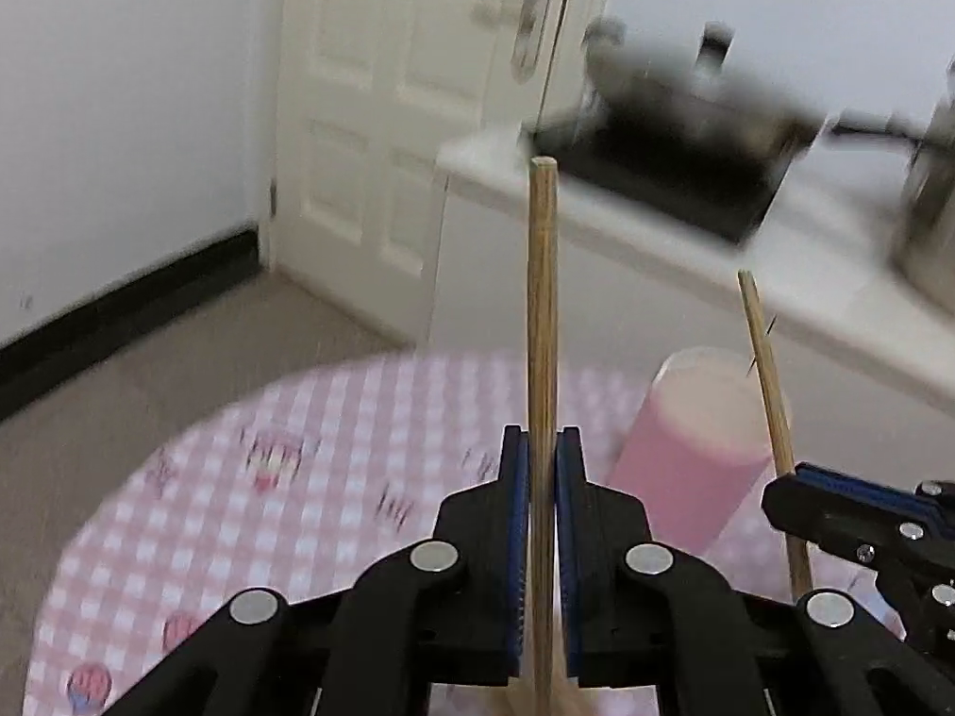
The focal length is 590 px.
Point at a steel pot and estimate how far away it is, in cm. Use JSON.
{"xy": [656, 90], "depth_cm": 59.9}
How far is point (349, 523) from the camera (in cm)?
31.5
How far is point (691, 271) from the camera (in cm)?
54.3
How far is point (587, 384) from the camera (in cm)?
46.5
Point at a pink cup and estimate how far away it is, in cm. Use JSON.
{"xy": [692, 457], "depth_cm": 28.2}
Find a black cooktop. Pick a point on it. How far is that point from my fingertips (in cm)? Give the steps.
Where the fingertips would meet: at (541, 452), depth ≈ 13.1 cm
Black cooktop: at (724, 196), depth ≈ 60.3 cm
Forward = object depth − fingertip depth = 60.3 − 13.1 = 47.2 cm
Right of the fingertips ≈ 19.6 cm
Down from the fingertips ≈ -14.6 cm
Total distance = √(forward² + right² + down²) = √(47.2² + 19.6² + (-14.6)²) = 53.2 cm
